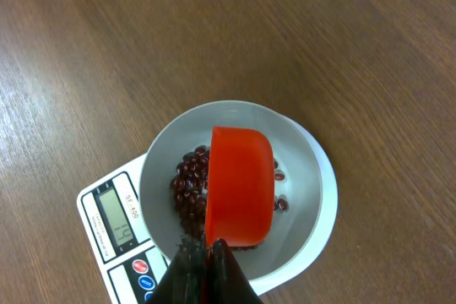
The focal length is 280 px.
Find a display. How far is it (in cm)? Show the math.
Location: (111, 203)
Edges: (106, 191), (125, 242)
Span in the image = √((125 − 106)² + (242 − 191)²) = 54 px
Real span ≈ 5.1 cm
Depth = focal length × real span ÷ span in the image = 280 × 5.1 ÷ 54 = 26.4 cm
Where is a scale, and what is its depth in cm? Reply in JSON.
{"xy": [131, 261], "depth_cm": 24.0}
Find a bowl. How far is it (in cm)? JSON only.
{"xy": [186, 134], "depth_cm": 20.5}
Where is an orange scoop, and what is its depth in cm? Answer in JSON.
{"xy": [241, 169], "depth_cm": 11.0}
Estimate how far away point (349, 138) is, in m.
0.259
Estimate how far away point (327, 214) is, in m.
0.210
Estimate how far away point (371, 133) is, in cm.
25.8
